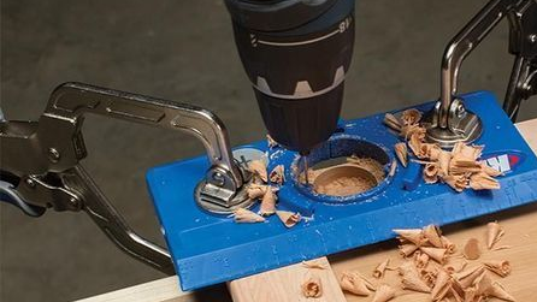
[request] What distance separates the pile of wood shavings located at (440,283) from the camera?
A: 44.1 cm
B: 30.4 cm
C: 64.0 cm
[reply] C: 64.0 cm
